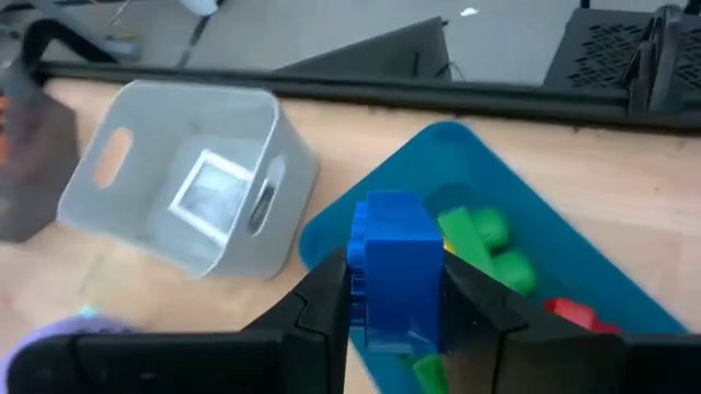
Measured in 3D, the distance from point [377, 253] to point [118, 111] is 34 centimeters.
The camera is separated from point [118, 111] by 33 centimeters.
Between point [439, 96] and point [196, 29], the lens is nearest to point [439, 96].
